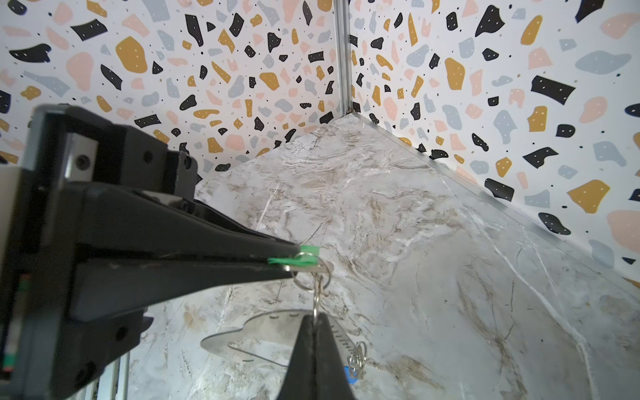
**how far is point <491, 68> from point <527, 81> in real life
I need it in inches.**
approx 2.3 in

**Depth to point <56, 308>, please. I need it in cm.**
About 7.6 cm.

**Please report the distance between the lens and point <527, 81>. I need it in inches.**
Roughly 14.3 in.

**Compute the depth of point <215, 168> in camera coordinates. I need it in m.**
Its depth is about 0.734 m.

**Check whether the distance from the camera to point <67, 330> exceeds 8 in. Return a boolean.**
false

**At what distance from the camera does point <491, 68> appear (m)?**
About 0.398 m from the camera.

